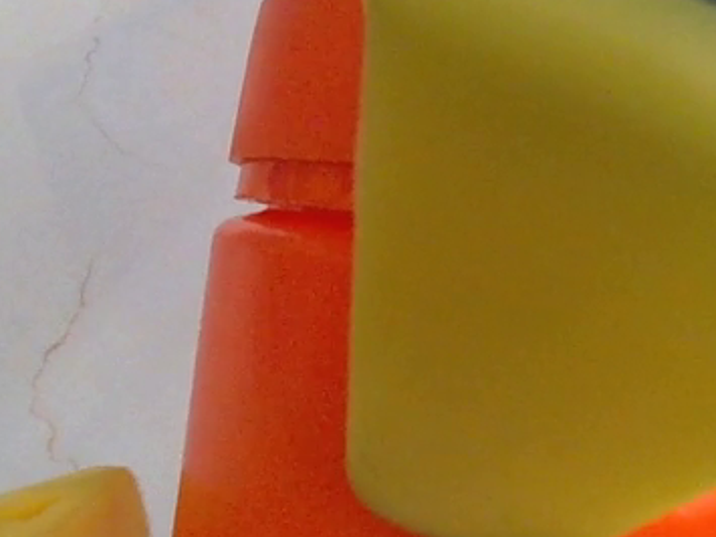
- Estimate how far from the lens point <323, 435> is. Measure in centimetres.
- It's roughly 5.9 centimetres from the lens.
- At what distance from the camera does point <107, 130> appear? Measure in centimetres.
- 40.9 centimetres, roughly.
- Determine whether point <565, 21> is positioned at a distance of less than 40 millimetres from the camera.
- yep
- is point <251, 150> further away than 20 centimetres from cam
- nope
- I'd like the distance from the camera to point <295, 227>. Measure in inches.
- Around 2.5 inches.
